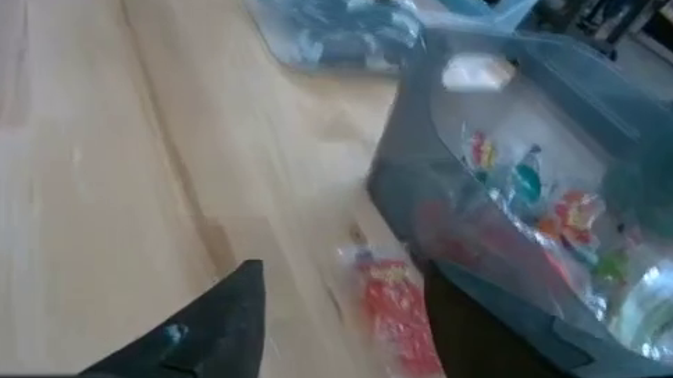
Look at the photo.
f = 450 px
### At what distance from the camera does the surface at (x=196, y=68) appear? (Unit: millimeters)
269 mm.

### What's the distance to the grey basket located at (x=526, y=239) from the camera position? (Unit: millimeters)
161 mm.

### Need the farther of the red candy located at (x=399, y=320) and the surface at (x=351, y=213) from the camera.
The surface at (x=351, y=213).

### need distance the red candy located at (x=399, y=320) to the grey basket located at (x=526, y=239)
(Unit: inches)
2.4 in.

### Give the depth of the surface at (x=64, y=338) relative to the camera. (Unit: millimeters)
136 mm.

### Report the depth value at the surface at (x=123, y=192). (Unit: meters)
0.184 m.

